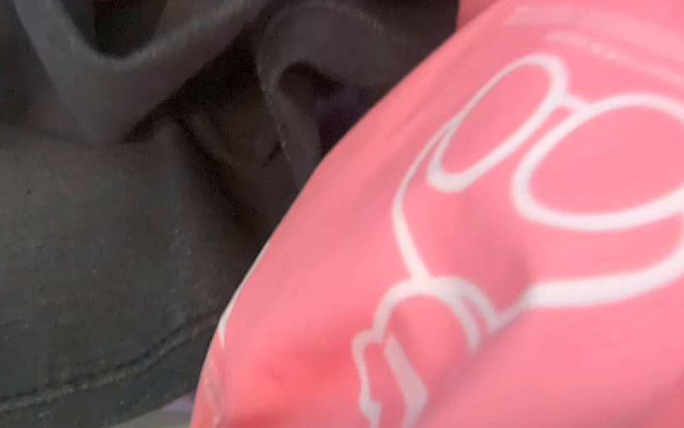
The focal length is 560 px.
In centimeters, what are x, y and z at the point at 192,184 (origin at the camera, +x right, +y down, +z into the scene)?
(-4.3, -0.8, 15.6)

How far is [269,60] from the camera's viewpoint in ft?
0.377

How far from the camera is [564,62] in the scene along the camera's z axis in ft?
0.268

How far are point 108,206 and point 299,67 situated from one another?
0.255ft

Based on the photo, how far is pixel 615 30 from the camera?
0.085 metres

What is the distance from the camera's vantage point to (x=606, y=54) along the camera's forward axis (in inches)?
3.20

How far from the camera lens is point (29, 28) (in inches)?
3.94

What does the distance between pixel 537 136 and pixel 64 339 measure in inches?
5.18

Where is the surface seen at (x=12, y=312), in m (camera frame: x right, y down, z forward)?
(-0.093, 0.026, 0.151)

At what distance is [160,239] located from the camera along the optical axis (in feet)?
0.508

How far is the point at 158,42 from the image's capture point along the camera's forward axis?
0.094m

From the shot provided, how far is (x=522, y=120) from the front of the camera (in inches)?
3.09

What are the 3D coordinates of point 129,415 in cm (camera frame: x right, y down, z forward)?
(-5.5, 4.8, 14.4)

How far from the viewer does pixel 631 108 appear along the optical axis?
7.5 centimetres
